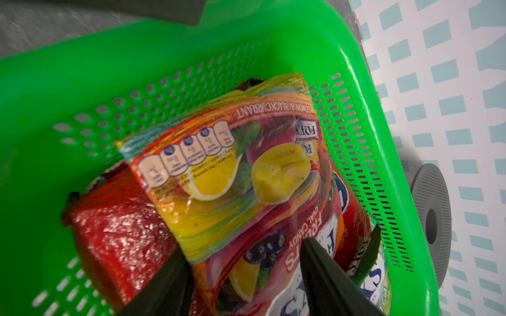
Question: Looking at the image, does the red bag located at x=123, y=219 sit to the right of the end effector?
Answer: No.

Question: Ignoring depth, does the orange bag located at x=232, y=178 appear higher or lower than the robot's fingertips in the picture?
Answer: Higher.

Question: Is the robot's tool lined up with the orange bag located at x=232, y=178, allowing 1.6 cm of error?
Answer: No.

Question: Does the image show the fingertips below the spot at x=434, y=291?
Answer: No.

